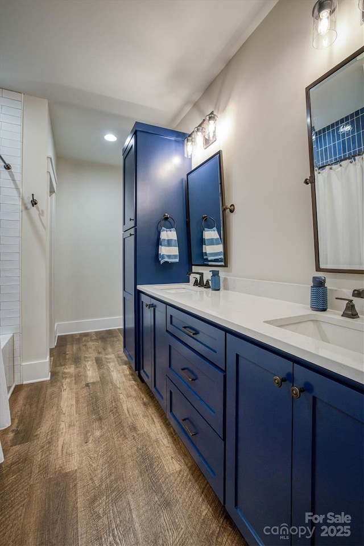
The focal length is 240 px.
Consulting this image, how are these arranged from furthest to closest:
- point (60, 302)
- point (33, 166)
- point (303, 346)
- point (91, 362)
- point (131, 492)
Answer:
point (60, 302), point (91, 362), point (33, 166), point (131, 492), point (303, 346)

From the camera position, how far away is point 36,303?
237 centimetres

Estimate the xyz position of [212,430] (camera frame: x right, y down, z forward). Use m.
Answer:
(0.13, 0.70, 1.08)

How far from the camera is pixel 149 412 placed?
1.84 m

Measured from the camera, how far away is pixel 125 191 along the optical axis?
2631 mm

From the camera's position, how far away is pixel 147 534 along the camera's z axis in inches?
39.1

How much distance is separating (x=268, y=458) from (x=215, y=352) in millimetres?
383

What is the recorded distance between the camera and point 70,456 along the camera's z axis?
1.43 metres

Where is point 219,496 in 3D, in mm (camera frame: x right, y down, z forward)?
(158, 952, 1033)

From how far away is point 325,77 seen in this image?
1.16m

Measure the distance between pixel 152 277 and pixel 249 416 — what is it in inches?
64.3

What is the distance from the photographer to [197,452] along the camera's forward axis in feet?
4.00

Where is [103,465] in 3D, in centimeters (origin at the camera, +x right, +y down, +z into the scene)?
(-44, 107, 135)

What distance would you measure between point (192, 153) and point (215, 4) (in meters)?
1.02

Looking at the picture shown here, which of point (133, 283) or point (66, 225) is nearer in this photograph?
point (133, 283)

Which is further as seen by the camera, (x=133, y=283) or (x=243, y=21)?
(x=133, y=283)

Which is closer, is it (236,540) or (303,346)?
(303,346)

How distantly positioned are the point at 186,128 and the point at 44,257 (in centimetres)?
198

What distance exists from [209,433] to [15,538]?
0.89m

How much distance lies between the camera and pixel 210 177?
82.4 inches

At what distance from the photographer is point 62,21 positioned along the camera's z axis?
5.28 ft

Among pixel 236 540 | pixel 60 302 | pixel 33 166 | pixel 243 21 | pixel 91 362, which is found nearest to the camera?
pixel 236 540

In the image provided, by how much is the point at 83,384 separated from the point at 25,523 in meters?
1.26
